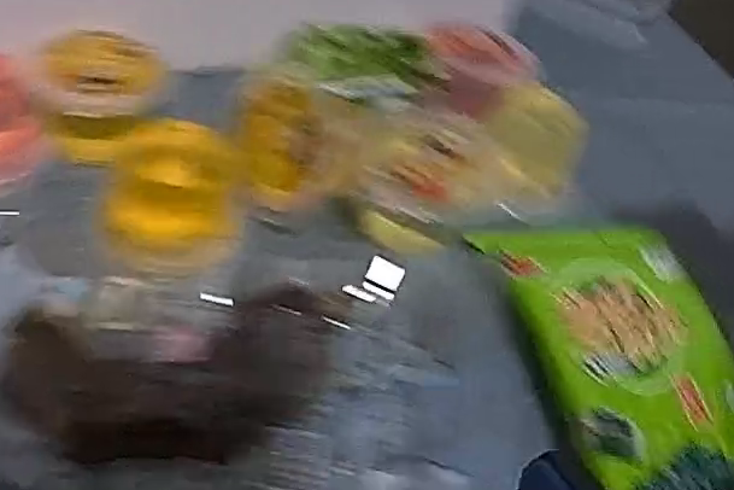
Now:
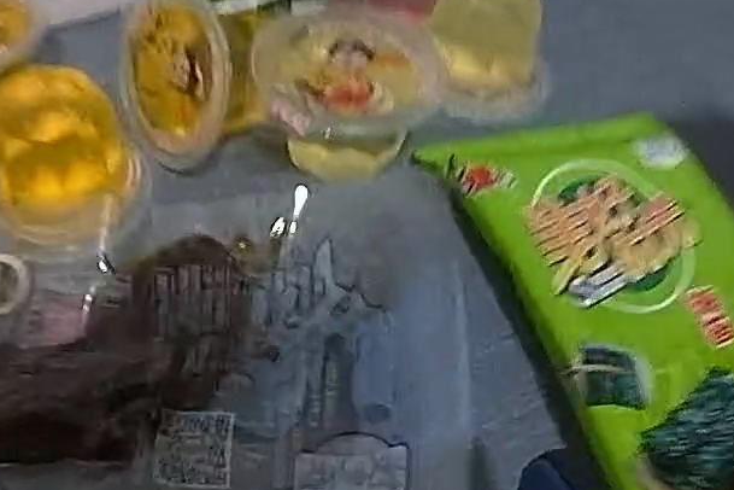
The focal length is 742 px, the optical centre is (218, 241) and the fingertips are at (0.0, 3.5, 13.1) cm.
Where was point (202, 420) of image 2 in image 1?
[293, 437]
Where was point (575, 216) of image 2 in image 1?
[593, 307]
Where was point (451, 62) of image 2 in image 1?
[506, 166]
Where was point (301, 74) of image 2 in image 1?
[387, 160]
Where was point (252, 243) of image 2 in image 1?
[334, 296]
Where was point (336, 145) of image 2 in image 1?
[409, 224]
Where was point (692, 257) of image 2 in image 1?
[681, 352]
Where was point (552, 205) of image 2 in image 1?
[576, 296]
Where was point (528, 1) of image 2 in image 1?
[572, 123]
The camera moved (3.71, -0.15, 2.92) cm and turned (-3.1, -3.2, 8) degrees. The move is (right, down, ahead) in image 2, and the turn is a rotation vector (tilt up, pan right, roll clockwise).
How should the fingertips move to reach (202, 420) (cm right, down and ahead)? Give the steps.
Match in image 1: (293, 437)
Lens distortion: small
With the camera's turn undone = (293, 437) rotated by (3.1, 3.2, -8) degrees = (358, 381)
Disparity in x = 358 - 202 = 156 px
Pixels from centre = 358 - 218 = 140 px
Depth = (focal length * move right - pixels from centre * move ahead) / disparity = (742 * 3.71 - 140 * 2.92) / 156 = (2752.82 - 408.8) / 156 = 2344.02 / 156 = 15.0 cm
Right of the camera = (x - centre x) * depth / focal length = (202 - 218) * 15.0 / 742 = -0.3 cm
Down from the camera = (y - centre y) * depth / focal length = (420 - 241) * 15.0 / 742 = 3.6 cm
Offset = (right, down, depth) - fingertips = (-0.3, 3.6, 15.0) - (0.0, 3.5, 13.1) = (-0.3, 0.1, 1.9) cm
Would the fingertips close on that exact spot? no
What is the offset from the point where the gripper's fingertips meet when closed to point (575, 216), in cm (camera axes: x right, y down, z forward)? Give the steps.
Match in image 1: (593, 307)
Lens distortion: too large to triangulate
Depth ~ 15.7 cm
Right of the camera ~ 8.2 cm
Down from the camera ~ -0.6 cm
Offset = (right, down, depth) - fingertips = (8.2, -0.6, 15.7) - (0.0, 3.5, 13.1) = (8.2, -4.1, 2.6) cm
Would the fingertips close on that exact spot? no
